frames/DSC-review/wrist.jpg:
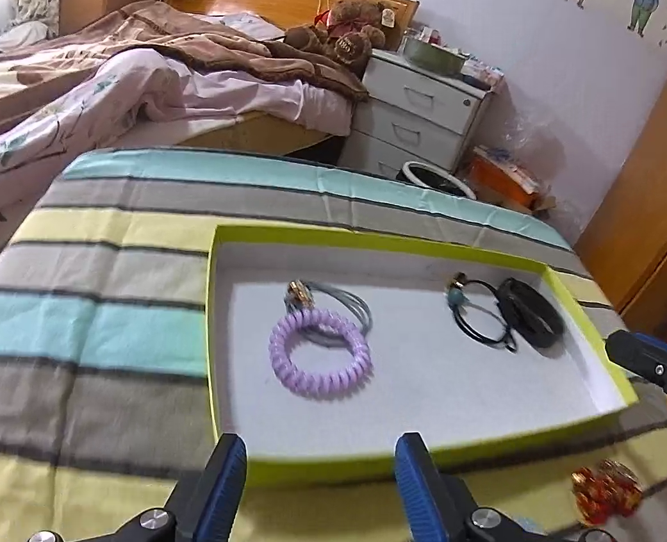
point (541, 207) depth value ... 145.5 centimetres
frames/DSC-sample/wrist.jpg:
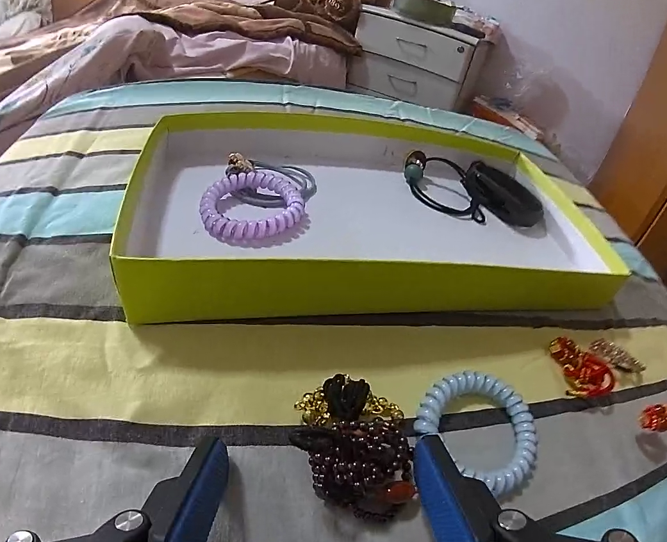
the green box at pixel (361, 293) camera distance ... 15.8 centimetres
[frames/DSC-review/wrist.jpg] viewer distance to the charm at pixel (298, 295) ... 22.8 centimetres
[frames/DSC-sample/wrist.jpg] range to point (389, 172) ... 27.6 centimetres
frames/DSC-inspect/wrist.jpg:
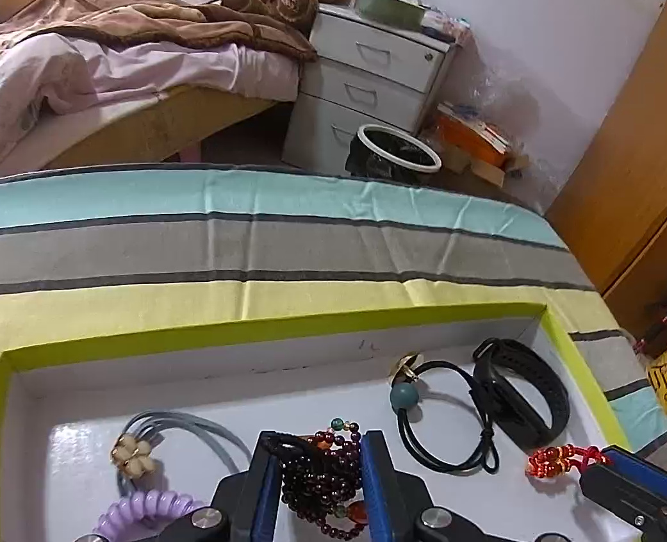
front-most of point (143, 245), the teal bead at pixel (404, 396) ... The teal bead at pixel (404, 396)
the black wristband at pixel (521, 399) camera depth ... 17.1 centimetres
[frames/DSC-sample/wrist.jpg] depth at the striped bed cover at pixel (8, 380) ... 11.1 centimetres
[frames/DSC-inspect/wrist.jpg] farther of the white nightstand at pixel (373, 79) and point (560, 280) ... The white nightstand at pixel (373, 79)
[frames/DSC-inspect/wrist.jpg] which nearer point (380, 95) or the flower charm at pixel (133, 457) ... The flower charm at pixel (133, 457)
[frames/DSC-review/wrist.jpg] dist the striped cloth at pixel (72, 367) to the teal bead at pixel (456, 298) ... 24.8 centimetres
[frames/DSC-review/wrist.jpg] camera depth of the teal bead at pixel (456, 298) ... 27.5 centimetres
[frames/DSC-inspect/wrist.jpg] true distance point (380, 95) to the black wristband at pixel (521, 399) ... 110.6 centimetres
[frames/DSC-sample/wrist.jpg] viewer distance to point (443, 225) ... 23.9 centimetres
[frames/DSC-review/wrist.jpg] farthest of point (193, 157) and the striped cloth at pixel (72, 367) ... Point (193, 157)
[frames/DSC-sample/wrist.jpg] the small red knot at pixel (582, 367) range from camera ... 17.0 centimetres
